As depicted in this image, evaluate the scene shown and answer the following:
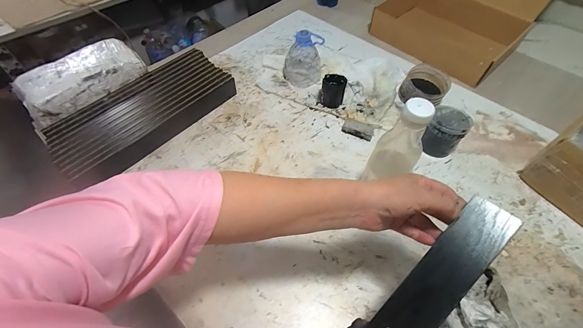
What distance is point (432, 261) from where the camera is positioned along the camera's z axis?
308mm

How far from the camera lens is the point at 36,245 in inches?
7.28

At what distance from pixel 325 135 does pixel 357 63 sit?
28.9 cm

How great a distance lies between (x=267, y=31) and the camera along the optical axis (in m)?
0.93

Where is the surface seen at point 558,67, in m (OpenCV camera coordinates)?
(0.788, -0.286, 0.842)

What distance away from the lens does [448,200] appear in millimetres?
298

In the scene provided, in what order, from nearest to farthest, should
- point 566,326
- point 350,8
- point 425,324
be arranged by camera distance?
point 425,324 < point 566,326 < point 350,8

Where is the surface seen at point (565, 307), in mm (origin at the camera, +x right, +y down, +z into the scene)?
(441, 231, 460)

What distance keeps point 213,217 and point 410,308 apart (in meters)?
0.23

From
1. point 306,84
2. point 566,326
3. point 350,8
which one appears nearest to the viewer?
point 566,326

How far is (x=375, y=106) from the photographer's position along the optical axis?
69.9cm

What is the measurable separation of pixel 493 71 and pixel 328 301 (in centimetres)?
79.4

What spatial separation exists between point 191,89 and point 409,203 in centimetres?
58.7

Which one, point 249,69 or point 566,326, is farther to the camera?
point 249,69

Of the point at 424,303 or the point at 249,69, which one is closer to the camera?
the point at 424,303

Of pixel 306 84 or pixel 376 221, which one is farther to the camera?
pixel 306 84

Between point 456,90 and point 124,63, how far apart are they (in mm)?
841

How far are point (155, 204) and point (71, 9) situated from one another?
1.25 meters

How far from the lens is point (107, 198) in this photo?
24.4 centimetres

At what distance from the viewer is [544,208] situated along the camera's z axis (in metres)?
0.56

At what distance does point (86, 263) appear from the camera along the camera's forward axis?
0.674ft

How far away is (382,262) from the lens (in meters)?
0.49

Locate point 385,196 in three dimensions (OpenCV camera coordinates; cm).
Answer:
(9.6, 3.3, 28.9)
